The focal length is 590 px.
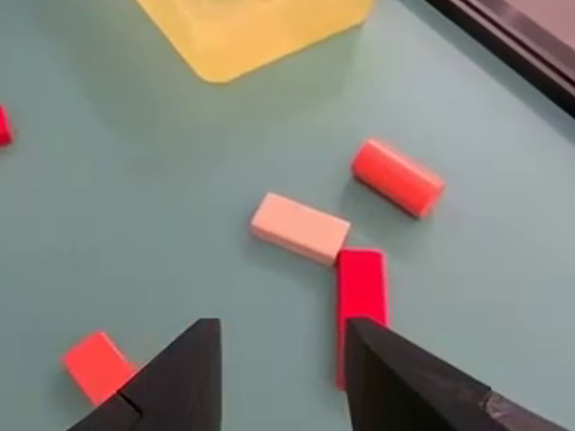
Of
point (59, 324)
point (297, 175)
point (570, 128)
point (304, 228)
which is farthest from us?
point (570, 128)

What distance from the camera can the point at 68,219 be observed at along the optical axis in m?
0.409

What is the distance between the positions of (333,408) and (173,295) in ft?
0.405

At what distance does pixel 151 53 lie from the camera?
50.8 cm

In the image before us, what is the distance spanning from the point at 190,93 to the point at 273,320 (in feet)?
0.690

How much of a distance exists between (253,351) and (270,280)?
0.167 ft

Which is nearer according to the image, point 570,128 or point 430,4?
point 570,128

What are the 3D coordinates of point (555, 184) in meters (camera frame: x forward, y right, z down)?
(0.452, 0.195, -0.022)

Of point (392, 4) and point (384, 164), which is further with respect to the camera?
point (392, 4)

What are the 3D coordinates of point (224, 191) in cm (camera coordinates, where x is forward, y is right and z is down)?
(43.0, -4.6, -1.7)

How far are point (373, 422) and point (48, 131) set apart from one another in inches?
16.75

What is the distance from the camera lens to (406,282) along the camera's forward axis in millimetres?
398

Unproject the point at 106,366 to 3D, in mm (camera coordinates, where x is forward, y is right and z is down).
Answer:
(337, -107, 89)

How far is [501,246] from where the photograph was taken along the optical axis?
0.418 meters

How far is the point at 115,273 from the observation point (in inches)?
15.23

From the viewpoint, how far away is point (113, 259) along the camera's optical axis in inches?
15.47

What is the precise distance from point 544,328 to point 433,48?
0.861ft

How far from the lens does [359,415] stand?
0.317 ft

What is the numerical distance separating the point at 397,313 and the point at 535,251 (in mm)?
111

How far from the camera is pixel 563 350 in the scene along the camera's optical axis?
1.239 ft

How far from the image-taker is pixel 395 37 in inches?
21.09

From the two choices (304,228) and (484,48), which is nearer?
(304,228)

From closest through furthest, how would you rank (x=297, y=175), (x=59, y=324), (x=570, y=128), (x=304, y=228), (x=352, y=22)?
(x=59, y=324) → (x=304, y=228) → (x=297, y=175) → (x=570, y=128) → (x=352, y=22)
